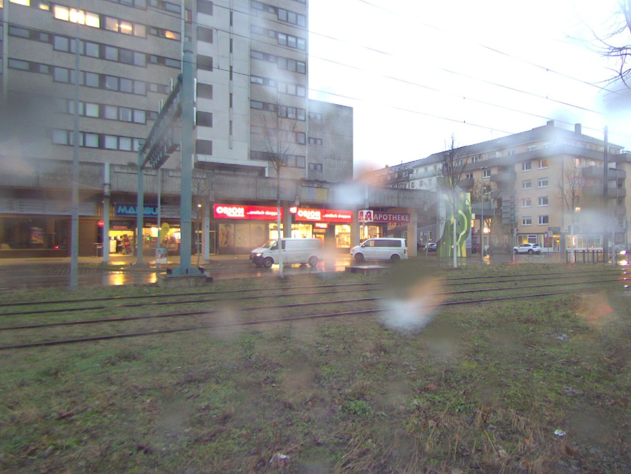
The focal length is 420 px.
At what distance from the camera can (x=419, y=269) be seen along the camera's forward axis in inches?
718

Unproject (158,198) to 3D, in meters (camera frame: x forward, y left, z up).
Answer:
(33.09, 12.02, 2.81)

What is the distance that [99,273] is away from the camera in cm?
3615

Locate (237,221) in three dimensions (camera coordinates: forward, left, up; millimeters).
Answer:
(41594, 7569, 1436)

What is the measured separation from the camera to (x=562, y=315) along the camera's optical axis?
748 cm

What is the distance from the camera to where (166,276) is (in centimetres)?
1306

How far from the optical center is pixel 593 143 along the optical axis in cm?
6615

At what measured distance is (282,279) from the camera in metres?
14.9

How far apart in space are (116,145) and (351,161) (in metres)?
32.8

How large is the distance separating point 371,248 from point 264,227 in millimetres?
12713

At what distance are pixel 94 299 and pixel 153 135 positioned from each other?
1254 cm

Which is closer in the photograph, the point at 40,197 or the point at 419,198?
the point at 40,197

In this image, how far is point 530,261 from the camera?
2526 centimetres

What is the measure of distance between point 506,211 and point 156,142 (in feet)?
115

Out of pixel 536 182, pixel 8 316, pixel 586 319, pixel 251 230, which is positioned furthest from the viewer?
pixel 536 182

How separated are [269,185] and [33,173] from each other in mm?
15915

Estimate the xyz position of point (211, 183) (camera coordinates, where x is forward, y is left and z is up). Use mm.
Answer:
(33168, 7987, 3990)

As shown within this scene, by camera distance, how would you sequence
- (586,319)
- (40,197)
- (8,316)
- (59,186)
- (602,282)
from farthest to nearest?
(59,186) > (40,197) > (602,282) > (8,316) > (586,319)

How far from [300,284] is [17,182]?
78.6 feet

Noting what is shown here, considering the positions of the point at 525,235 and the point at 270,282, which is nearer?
the point at 270,282

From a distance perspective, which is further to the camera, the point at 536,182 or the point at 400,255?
the point at 536,182

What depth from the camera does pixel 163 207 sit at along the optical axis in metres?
33.3

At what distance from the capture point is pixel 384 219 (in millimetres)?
49388
